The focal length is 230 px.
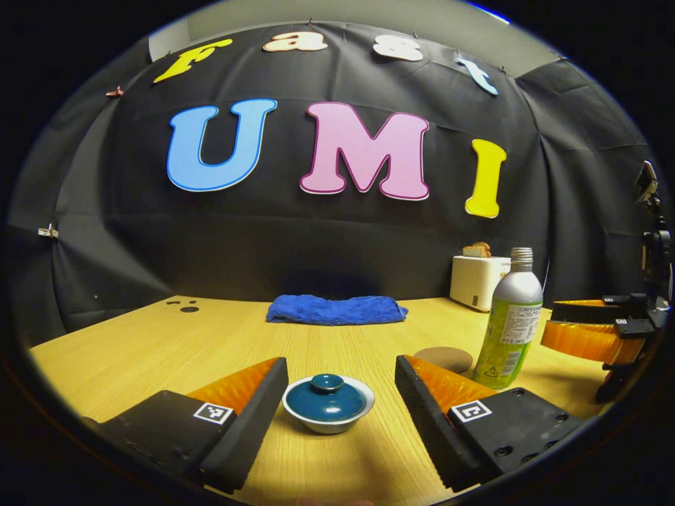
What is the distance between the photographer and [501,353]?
0.584 ft

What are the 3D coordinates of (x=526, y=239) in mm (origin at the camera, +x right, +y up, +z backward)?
(774, 68, -689)

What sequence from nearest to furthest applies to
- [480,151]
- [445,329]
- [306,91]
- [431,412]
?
[431,412] < [445,329] < [306,91] < [480,151]

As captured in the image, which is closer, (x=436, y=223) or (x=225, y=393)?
(x=225, y=393)

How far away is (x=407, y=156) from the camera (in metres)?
0.63

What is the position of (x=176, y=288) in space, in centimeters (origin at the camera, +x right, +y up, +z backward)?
(-56.7, -13.6, -64.2)

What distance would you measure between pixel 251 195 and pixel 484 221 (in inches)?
30.65

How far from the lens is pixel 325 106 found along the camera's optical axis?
0.58 meters

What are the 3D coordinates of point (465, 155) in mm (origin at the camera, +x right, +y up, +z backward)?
(451, 398, -645)

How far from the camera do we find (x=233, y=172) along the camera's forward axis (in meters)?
0.57

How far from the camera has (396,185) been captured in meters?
0.64

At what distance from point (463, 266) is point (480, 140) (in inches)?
21.77

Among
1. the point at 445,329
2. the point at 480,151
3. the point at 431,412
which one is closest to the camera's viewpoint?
the point at 431,412

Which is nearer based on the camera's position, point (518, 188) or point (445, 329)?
point (445, 329)

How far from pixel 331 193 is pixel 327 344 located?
0.45m

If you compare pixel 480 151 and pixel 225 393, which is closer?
pixel 225 393

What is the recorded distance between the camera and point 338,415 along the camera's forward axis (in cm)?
13.1

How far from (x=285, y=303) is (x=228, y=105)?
0.74 metres

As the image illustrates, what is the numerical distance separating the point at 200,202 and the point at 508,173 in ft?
3.62

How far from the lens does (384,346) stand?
0.38 m

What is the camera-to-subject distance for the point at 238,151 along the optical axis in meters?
0.56

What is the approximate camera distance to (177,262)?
61.8cm

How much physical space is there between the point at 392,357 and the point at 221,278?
56.9 centimetres
